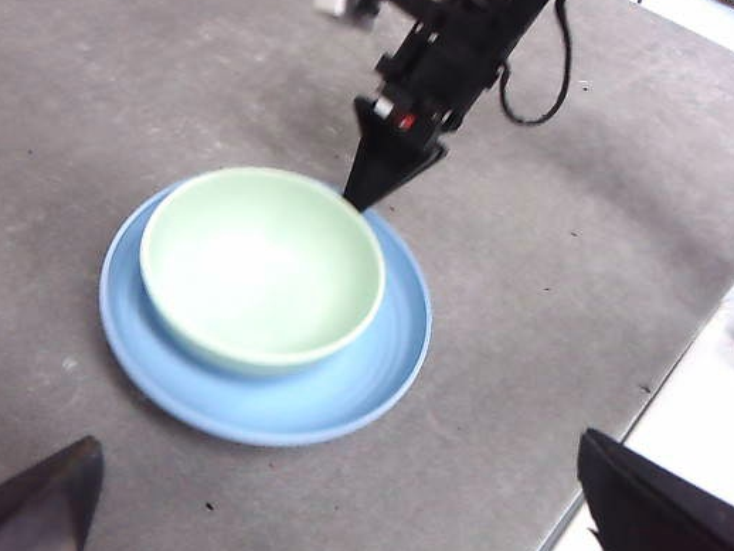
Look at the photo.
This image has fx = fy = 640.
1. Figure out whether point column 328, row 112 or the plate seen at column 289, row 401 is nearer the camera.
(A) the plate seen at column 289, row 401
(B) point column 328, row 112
A
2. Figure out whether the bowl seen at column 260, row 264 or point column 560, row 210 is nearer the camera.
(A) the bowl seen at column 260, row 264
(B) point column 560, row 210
A
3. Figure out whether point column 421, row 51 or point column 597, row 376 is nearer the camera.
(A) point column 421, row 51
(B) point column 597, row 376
A
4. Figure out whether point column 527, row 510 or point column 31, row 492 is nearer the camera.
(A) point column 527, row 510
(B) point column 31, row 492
B
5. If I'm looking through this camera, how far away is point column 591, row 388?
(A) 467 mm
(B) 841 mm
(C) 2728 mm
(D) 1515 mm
A
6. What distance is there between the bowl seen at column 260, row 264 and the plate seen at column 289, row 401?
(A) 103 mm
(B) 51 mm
A
